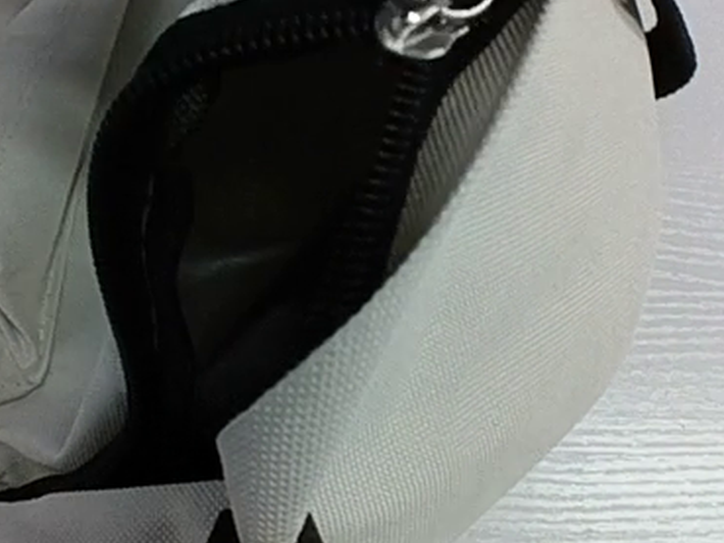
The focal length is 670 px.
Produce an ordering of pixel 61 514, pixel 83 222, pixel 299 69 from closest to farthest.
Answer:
1. pixel 299 69
2. pixel 61 514
3. pixel 83 222

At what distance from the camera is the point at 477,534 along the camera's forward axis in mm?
163

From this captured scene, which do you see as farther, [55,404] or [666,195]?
[666,195]

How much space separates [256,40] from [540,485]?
0.14 meters

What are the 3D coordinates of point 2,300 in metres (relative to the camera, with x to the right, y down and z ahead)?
(-0.098, 0.010, 0.165)

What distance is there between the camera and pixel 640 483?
6.48 inches

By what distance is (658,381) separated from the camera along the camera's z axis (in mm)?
173

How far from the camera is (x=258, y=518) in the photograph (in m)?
0.08

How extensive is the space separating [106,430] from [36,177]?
0.250 feet

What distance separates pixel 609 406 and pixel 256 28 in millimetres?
142

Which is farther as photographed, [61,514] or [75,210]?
[75,210]

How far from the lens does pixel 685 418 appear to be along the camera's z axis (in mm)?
169

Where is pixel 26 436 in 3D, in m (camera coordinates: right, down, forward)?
(-0.088, 0.047, 0.160)

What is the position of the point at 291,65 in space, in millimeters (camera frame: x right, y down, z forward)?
(-9, -25, 80)

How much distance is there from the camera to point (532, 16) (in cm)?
8.2

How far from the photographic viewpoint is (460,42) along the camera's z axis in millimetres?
77

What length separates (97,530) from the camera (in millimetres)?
154

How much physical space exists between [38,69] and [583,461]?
198 millimetres

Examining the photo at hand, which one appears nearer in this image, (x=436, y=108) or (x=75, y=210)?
(x=436, y=108)

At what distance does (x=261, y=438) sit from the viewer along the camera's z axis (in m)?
0.08

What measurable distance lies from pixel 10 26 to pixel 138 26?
4.5 centimetres

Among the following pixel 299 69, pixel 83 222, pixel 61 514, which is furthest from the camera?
pixel 83 222
